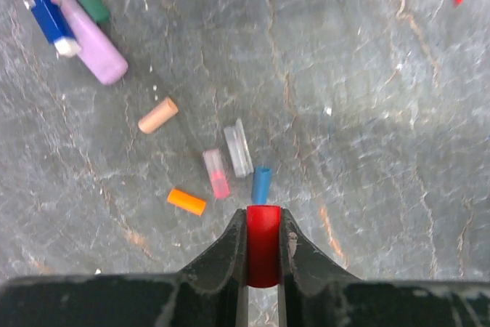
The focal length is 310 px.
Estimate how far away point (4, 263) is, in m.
0.293
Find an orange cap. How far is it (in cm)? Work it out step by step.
Position in the image: (192, 203)
Edges: (169, 194), (203, 209)
Apparent size = √((203 - 169)² + (209 - 194)²) = 37 px
Actual size ≈ 3.0 cm
Depth = focal length · actual size / apparent size = 310 · 3.0 / 37 = 25.1 cm
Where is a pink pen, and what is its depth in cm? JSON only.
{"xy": [99, 54], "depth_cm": 21.1}
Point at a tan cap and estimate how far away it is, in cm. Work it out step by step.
Position in the image: (166, 109)
Edges: (141, 131), (174, 103)
Apparent size = √((174 - 141)² + (131 - 103)²) = 43 px
Actual size ≈ 3.3 cm
Depth = focal length · actual size / apparent size = 310 · 3.3 / 43 = 23.8 cm
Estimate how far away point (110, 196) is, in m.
0.267
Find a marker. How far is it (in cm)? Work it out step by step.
Position in the image: (65, 49)
Edges: (43, 32), (65, 19)
Apparent size = √((65 - 43)² + (32 - 19)²) = 26 px
Actual size ≈ 1.6 cm
Depth = focal length · actual size / apparent size = 310 · 1.6 / 26 = 19.1 cm
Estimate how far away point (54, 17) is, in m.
0.194
